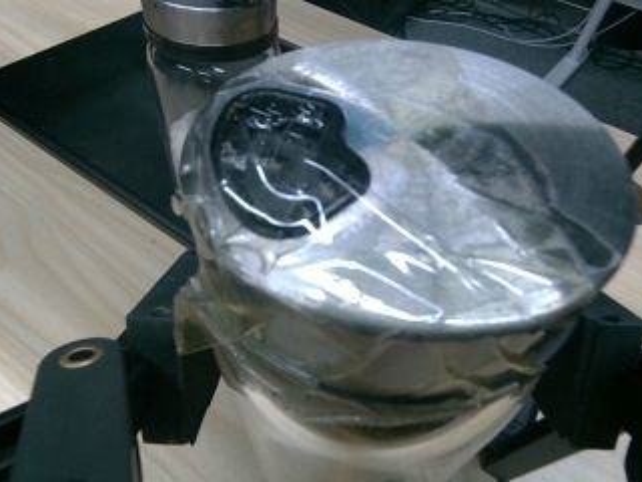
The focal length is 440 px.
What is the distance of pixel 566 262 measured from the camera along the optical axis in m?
0.056

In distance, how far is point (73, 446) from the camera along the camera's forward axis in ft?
0.165

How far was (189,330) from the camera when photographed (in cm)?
7.1

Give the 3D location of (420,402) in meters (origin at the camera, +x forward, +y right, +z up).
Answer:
(0.061, 0.014, -0.023)

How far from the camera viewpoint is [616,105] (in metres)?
1.648

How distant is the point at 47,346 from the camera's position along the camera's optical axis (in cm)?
21.0

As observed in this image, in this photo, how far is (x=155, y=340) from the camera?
7.1 centimetres

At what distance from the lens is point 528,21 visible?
2041 mm

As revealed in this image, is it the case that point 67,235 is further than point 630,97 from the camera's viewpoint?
No

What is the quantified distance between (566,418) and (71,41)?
1.437ft

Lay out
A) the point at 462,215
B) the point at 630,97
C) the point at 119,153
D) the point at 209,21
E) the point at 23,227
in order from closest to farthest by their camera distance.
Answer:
the point at 462,215 < the point at 209,21 < the point at 23,227 < the point at 119,153 < the point at 630,97

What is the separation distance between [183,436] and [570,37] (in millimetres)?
2426

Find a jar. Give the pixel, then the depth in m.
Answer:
(402, 211), 0.061 m

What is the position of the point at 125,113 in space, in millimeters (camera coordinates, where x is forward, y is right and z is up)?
(311, -139, 91)

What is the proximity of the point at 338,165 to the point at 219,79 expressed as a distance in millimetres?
149

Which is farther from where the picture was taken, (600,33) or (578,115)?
(600,33)

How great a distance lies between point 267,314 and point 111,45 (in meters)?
0.397

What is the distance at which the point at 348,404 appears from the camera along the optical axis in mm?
62
